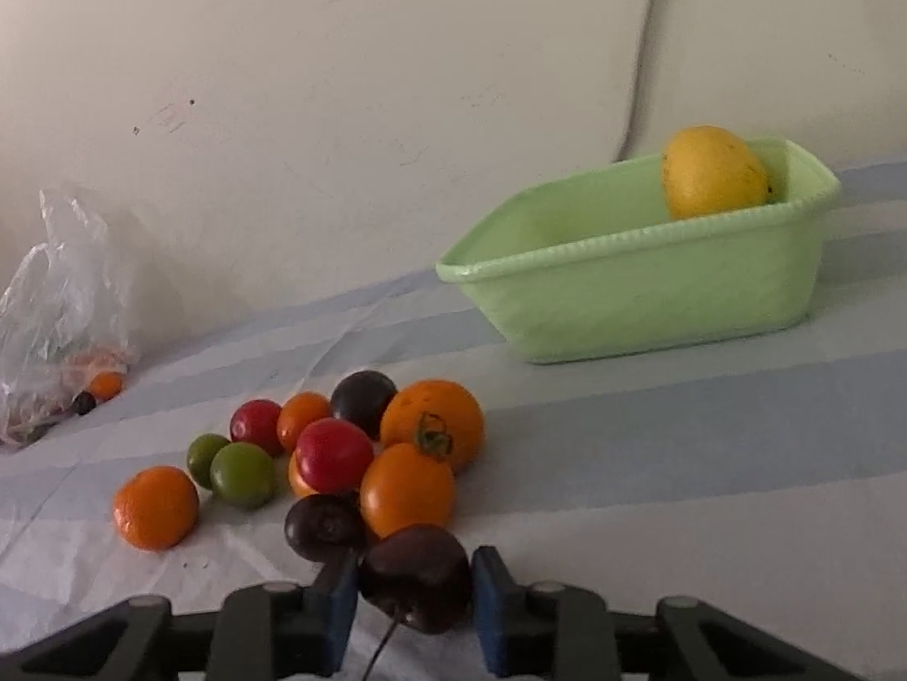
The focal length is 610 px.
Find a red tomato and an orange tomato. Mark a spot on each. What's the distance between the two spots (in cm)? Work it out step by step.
Red tomato: at (333, 455), depth ≈ 19.8 cm
Orange tomato: at (405, 488), depth ≈ 18.5 cm
Gap in the image plane ≈ 2.6 cm
Depth gap = 19.8 - 18.5 = 1.3 cm
Distance = √(gap in the image plane² + depth gap²) = √(2.6² + 1.3²) = 2.9 cm
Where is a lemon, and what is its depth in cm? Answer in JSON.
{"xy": [712, 172], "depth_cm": 25.0}
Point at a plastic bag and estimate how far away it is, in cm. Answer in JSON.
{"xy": [61, 327], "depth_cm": 55.4}
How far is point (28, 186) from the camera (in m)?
0.57
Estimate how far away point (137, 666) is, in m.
0.07
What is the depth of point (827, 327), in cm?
19.2
